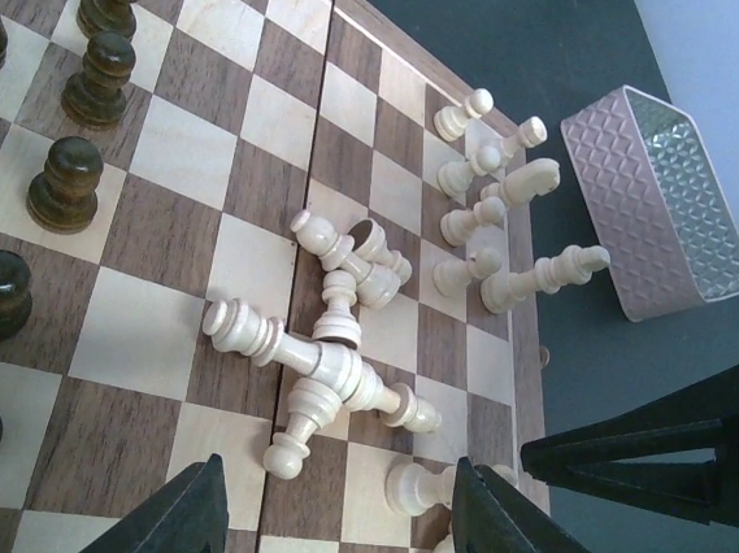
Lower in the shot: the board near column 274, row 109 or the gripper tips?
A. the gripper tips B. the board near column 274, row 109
A. the gripper tips

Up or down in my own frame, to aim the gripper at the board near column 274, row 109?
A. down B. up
B. up

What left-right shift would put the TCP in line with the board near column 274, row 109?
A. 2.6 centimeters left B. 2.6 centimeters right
A. 2.6 centimeters left

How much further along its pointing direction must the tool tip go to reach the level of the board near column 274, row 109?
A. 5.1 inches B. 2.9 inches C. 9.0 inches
A. 5.1 inches

